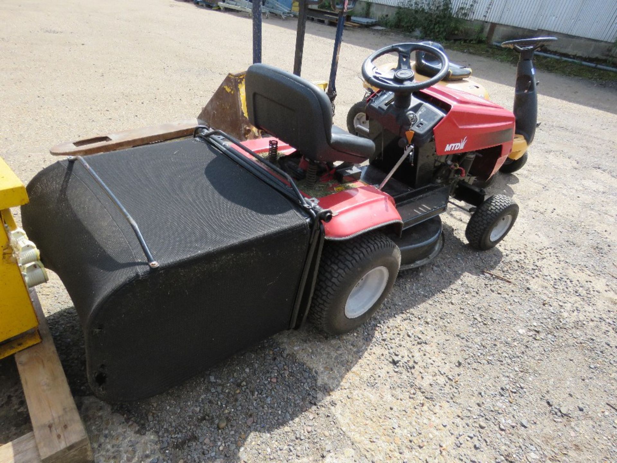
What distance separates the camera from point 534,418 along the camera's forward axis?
206cm

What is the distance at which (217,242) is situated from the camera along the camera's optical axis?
1429 mm

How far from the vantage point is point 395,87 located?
2283mm

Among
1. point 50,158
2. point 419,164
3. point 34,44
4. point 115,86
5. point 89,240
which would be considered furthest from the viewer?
point 34,44

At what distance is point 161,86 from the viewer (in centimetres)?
564

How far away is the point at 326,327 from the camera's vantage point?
6.92 feet

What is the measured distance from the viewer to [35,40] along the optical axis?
23.1ft

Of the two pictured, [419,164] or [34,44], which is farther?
[34,44]

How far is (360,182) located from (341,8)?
181cm

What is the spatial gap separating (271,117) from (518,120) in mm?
2887

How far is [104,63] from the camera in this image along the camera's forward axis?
6293 millimetres

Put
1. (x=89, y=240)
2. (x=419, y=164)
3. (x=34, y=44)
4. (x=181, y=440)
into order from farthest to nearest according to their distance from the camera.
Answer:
(x=34, y=44)
(x=419, y=164)
(x=181, y=440)
(x=89, y=240)

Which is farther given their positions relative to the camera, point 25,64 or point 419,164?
point 25,64

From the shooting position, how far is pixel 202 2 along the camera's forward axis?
12805 millimetres

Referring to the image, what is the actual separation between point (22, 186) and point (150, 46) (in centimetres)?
722

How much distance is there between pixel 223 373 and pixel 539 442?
158 cm

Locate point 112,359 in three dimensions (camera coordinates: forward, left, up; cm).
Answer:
(137, 66, -43)

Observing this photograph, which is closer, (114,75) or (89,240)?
(89,240)

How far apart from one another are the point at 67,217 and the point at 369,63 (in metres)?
1.89

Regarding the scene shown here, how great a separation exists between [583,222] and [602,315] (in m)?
1.36

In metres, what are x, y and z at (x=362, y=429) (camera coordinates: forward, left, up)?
(1.89, -0.25, -0.92)

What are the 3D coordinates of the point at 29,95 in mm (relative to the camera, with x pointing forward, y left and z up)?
(4883, 3376, 1652)

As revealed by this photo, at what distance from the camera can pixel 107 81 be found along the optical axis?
18.2ft
